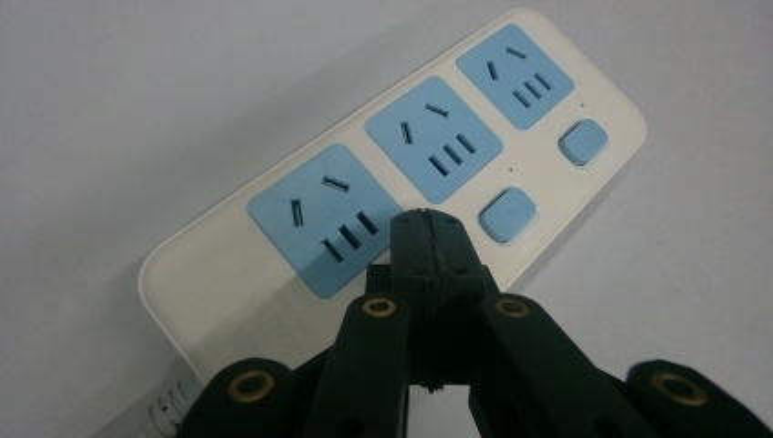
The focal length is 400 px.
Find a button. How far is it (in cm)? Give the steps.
Pixel: (507, 214)
Endpoints: (494, 200), (522, 229)
Size in pixels = √((522 - 494)² + (229 - 200)²) = 40 px
True size ≈ 1.2 cm
Depth = focal length · true size / size in pixels = 400 · 1.2 / 40 = 12.0 cm
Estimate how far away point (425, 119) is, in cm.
12.9
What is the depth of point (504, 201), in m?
0.12
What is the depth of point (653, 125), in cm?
18.5
